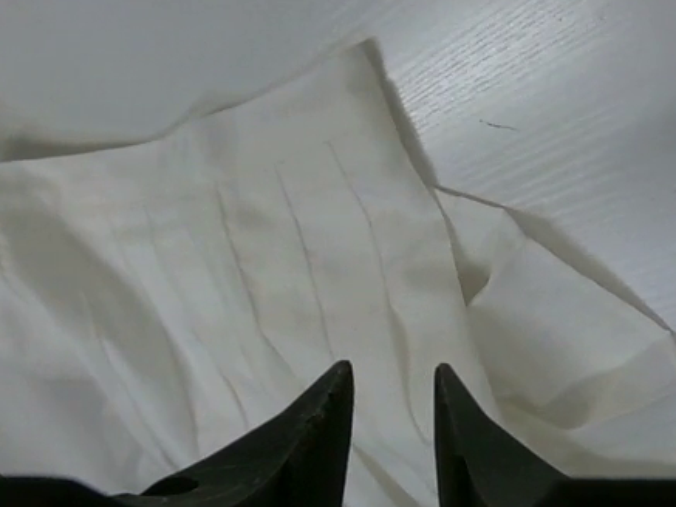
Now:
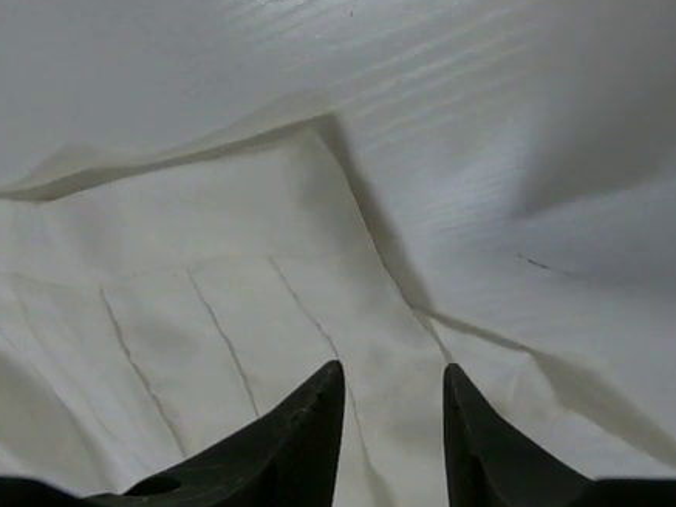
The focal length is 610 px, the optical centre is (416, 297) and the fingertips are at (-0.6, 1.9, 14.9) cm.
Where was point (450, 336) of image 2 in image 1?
[448, 200]
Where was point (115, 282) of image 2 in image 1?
[226, 177]
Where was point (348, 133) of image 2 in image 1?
[380, 49]
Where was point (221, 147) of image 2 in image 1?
[301, 71]
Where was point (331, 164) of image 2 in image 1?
[369, 71]
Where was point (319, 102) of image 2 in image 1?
[362, 29]
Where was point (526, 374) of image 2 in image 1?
[502, 227]
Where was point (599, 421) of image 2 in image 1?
[555, 253]
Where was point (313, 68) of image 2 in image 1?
[358, 6]
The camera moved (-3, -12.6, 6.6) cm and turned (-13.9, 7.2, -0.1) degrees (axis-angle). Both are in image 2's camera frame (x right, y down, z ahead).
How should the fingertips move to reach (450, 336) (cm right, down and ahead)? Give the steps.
In image 1: (448, 200)
Lens distortion: small
Corrected for the turn = (448, 200) rotated by (13.9, -7.2, 0.1) degrees = (371, 38)
Disparity in y = 38 − 336 = -298 px
Pixels from centre = 38 − 297 = -259 px
Depth = (focal length × move down − pixels from centre × move ahead) ÷ disparity = (610 × (-12.6) − (-259) × 6.6) ÷ (-298) = (-7686 − (-1709.4)) ÷ (-298) = -5976.6 ÷ (-298) = 20.1 cm
Right of the camera = (x − centre x) × depth ÷ focal length = (450 − 416) × 20.1 ÷ 610 = 1.1 cm
Down from the camera = (y − centre y) × depth ÷ focal length = (336 − 297) × 20.1 ÷ 610 = 1.3 cm
Offset = (right, down, depth) − fingertips = (1.1, 1.3, 20.1) − (-0.6, 1.9, 14.9) = (1.7, -0.6, 5.2) cm
If I closed now, would that point be between the fingertips? no
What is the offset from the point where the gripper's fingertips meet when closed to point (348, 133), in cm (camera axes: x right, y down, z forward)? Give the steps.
In image 1: (380, 49)
Lens distortion: small
Corrected for the turn = (380, 49) rotated by (13.9, -7.2, 0.1) degrees = (291, -153)
Disparity in y = -153 − 133 = -286 px
Pixels from centre = -153 − 297 = -450 px
Depth = (focal length × move down − pixels from centre × move ahead) ÷ disparity = (610 × (-12.6) − (-450) × 6.6) ÷ (-286) = (-7686 − (-2970)) ÷ (-286) = -4716 ÷ (-286) = 16.5 cm
Right of the camera = (x − centre x) × depth ÷ focal length = (348 − 416) × 16.5 ÷ 610 = -1.8 cm
Down from the camera = (y − centre y) × depth ÷ focal length = (133 − 297) × 16.5 ÷ 610 = -4.4 cm
Offset = (right, down, depth) − fingertips = (-1.8, -4.4, 16.5) − (-0.6, 1.9, 14.9) = (-1.2, -6.3, 1.6) cm
If I closed now, would that point be between the fingertips? no
